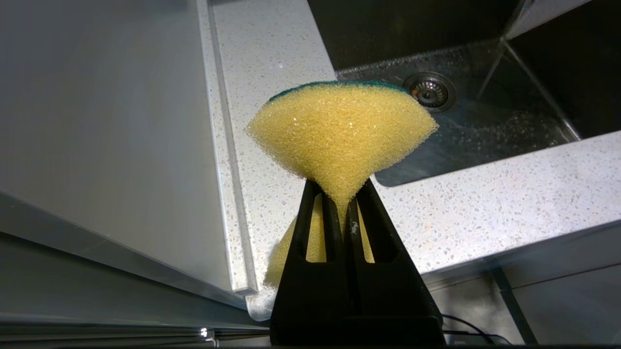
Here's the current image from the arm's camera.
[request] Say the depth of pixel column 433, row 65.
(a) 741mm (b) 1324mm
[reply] (a) 741mm
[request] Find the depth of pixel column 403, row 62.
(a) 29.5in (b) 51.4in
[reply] (a) 29.5in
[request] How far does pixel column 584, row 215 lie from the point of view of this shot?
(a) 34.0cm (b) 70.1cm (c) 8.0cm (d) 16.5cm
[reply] (a) 34.0cm
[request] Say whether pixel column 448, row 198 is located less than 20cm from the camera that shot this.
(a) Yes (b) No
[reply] (b) No
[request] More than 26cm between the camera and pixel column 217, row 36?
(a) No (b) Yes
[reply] (b) Yes
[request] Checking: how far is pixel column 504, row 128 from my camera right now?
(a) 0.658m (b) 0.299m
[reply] (a) 0.658m
